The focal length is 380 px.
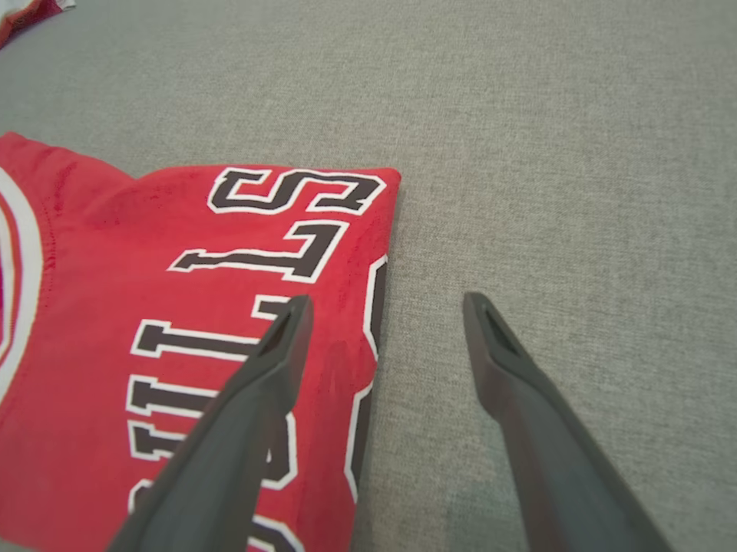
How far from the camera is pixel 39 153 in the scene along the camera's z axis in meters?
0.177

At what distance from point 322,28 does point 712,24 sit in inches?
8.62

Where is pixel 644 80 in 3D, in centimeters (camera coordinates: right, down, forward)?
(13.0, -9.2, 17.2)

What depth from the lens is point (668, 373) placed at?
12.3cm

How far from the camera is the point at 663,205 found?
5.69 inches

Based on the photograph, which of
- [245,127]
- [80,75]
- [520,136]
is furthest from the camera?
[80,75]

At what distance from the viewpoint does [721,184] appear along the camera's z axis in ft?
0.471

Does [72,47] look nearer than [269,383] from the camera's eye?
No

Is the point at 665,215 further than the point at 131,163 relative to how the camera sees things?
No

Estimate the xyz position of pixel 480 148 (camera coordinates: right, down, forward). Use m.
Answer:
(0.052, -0.059, 0.173)

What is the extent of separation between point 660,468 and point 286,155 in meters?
0.197

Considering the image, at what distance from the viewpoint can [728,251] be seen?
0.133 metres

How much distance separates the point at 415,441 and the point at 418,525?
25 mm

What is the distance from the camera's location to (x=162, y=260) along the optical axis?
139 millimetres

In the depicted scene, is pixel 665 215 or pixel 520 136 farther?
pixel 520 136

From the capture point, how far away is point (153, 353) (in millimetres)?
121

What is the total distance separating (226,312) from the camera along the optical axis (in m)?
0.120

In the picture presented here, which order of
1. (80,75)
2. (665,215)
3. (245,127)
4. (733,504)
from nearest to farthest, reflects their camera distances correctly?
1. (733,504)
2. (665,215)
3. (245,127)
4. (80,75)

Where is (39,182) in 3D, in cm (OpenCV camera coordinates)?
(-15.1, -4.3, 16.9)

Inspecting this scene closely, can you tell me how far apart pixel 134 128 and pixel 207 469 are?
0.245 m

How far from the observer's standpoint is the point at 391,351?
0.480 ft

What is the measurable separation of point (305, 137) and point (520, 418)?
17.0cm

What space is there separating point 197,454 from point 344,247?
7.9 cm
